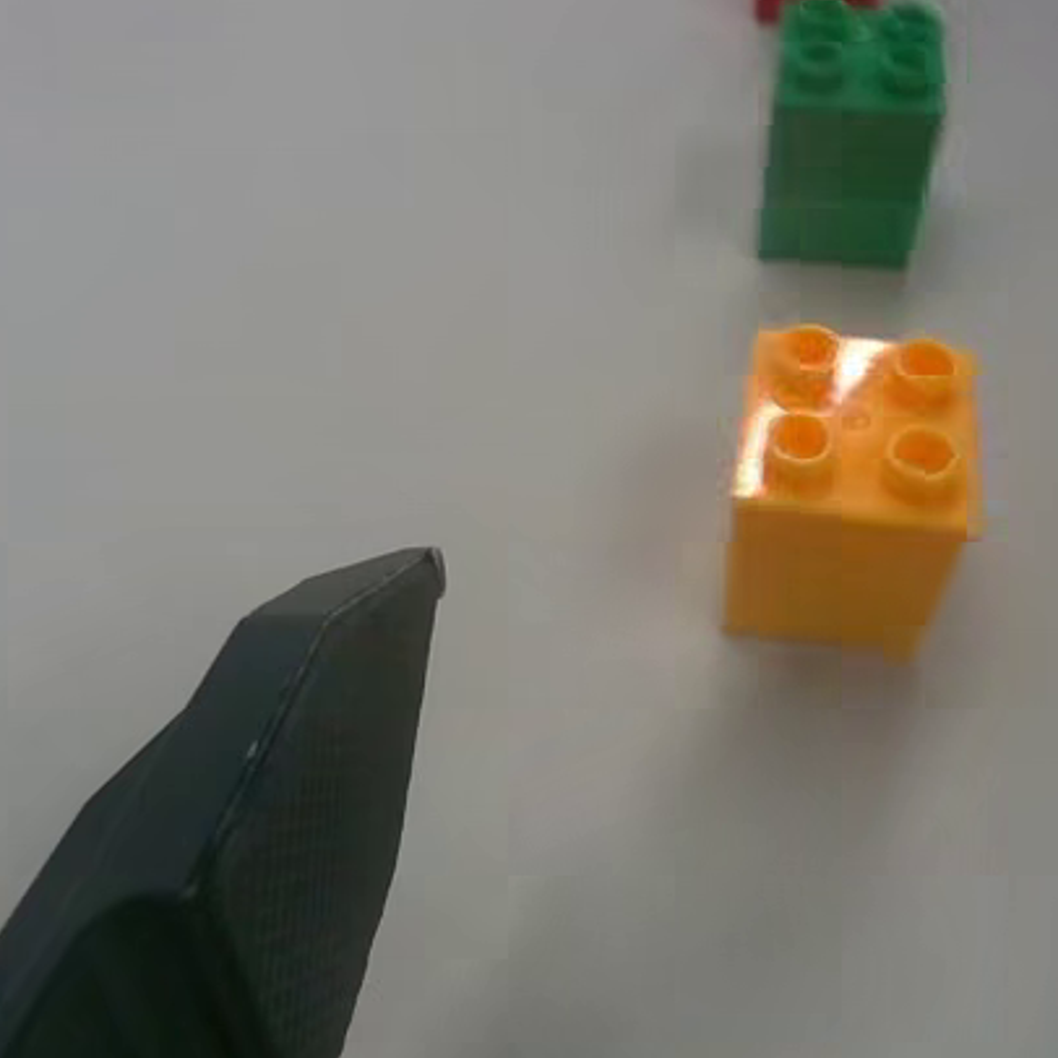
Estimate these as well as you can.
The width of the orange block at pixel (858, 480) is 3.1 centimetres.
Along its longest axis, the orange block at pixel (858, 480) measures 4.5 centimetres.
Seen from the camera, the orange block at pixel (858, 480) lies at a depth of 13.3 centimetres.
